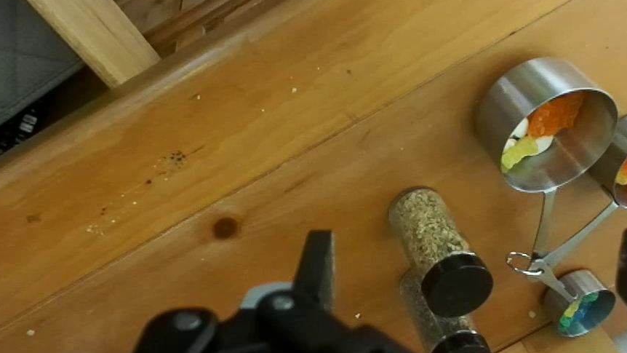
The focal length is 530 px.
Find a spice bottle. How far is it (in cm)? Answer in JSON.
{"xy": [452, 274], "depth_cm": 32.6}
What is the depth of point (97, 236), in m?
0.346
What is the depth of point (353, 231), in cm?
40.0
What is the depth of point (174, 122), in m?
0.318
